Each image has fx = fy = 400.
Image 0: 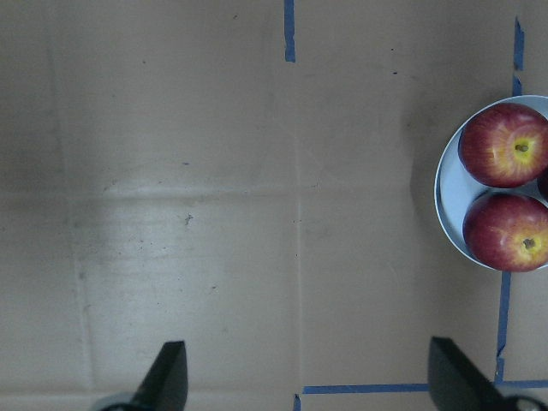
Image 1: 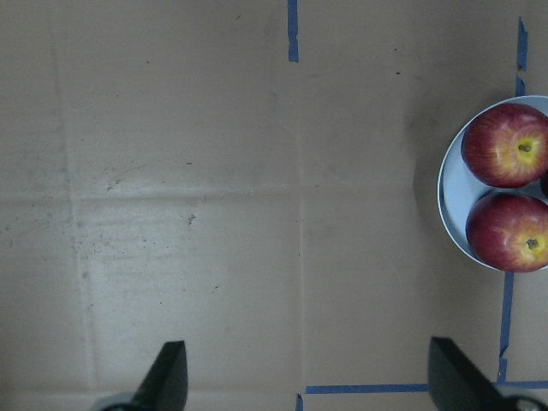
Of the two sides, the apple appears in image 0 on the right.
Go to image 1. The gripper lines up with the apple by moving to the right.
